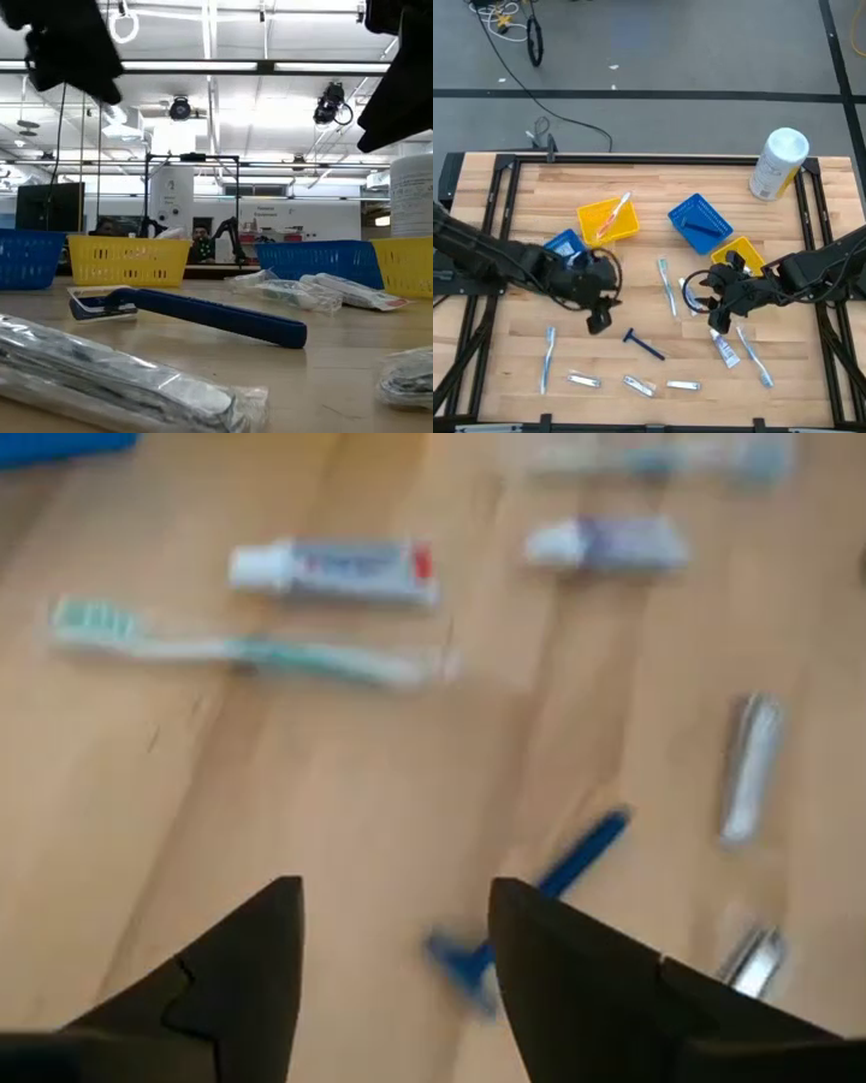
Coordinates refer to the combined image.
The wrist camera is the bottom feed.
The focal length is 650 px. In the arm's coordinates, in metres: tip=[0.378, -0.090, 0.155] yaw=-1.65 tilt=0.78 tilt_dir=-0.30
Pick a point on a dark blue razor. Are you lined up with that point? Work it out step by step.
Dark blue razor: at (583, 851)
Where the gripper would land if it went straight down: (287, 1004)
Error right in the image: about 0.125 m
Error up in the image: about 0.063 m
Image right, in the arm's axes = (cos(yaw), sin(yaw)) = (cos(-1.65), sin(-1.65)) = (-0.079, -0.997)
Image up, in the arm's axes = (-sin(yaw), cos(yaw)) = (0.997, -0.079)
Move = error right * image right + error up * image up = 0.125 * (-0.079, -0.997) + 0.063 * (0.997, -0.079) = (0.053, -0.130) m
New position = tip + move = (0.378, -0.090) + (0.053, -0.130) = (0.431, -0.220) m
Distance to move = sqrt(0.053^2 + (-0.130)^2) = 0.140 m
Lined up (within 0.02 m)? 0.140 >= 0.02, so no
